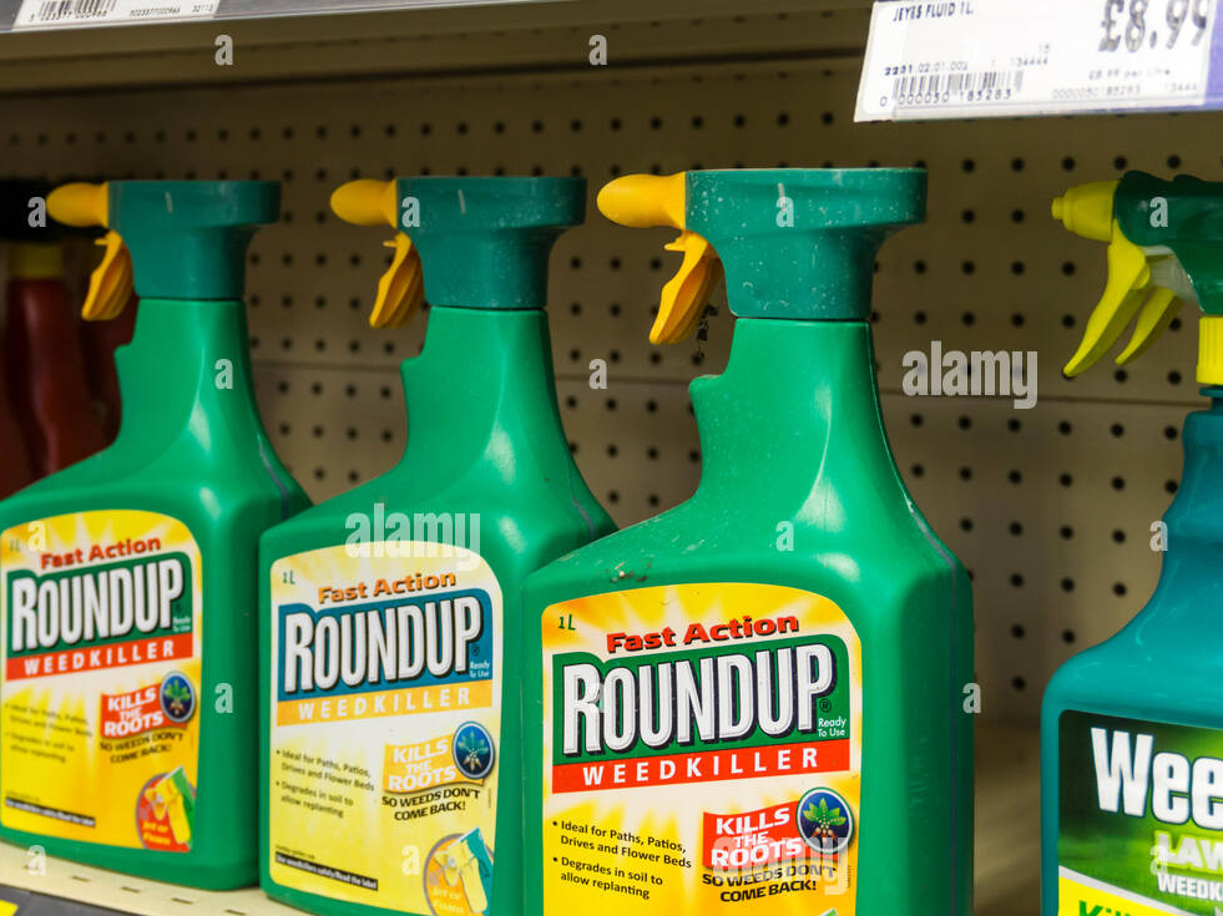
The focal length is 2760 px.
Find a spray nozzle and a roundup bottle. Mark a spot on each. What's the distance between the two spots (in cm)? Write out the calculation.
Spray nozzle: at (771, 237), depth ≈ 85.6 cm
Roundup bottle: at (758, 674), depth ≈ 85.5 cm
Gap in the image plane ≈ 13.6 cm
Depth gap = 85.6 − 85.5 = 0.1 cm
Total distance = √(gap in the image plane² + depth gap²) = √(13.6² + 0.1²) = 13.6 cm
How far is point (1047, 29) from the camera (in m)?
0.771
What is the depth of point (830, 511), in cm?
85.0
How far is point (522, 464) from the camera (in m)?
0.948
